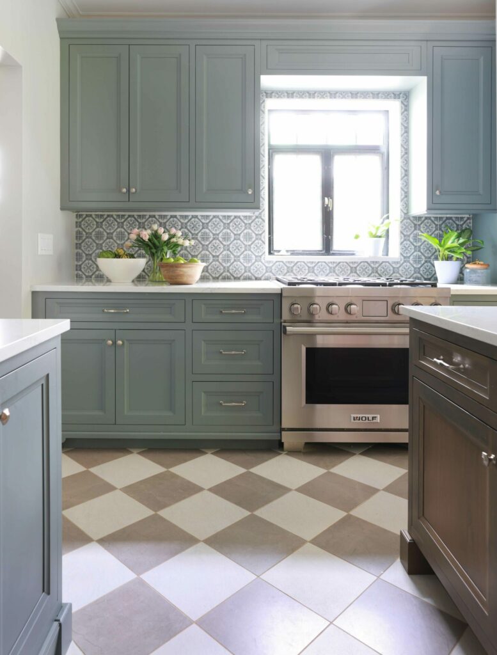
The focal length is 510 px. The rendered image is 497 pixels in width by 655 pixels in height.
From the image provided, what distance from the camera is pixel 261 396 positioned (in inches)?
112

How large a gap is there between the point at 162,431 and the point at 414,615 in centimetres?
169

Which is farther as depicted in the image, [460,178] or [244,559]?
[460,178]

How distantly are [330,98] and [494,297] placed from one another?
1705mm

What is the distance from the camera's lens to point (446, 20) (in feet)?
10.3

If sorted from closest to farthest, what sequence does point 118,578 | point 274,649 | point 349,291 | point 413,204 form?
1. point 274,649
2. point 118,578
3. point 349,291
4. point 413,204

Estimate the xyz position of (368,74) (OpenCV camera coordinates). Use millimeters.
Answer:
(721, -1524, 3066)

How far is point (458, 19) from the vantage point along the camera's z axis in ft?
10.8

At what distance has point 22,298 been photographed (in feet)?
8.68

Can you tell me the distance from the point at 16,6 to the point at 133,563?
8.41 ft

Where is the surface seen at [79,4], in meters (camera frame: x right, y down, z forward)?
(-1.05, -2.00, 3.15)

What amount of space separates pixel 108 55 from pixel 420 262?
239cm

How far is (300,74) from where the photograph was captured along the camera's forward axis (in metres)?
3.05

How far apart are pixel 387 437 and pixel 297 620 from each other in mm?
1520

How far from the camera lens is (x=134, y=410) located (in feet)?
9.34

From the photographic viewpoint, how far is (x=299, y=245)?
3.60 meters

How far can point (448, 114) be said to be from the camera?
310cm

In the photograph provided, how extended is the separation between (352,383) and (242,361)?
0.62m

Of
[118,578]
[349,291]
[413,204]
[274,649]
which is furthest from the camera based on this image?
[413,204]

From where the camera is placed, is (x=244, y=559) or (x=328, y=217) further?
(x=328, y=217)

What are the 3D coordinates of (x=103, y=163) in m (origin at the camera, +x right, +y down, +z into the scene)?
(-0.87, -0.99, 3.06)

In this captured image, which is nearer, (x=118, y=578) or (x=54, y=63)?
(x=118, y=578)

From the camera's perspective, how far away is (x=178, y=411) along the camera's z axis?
9.31 ft
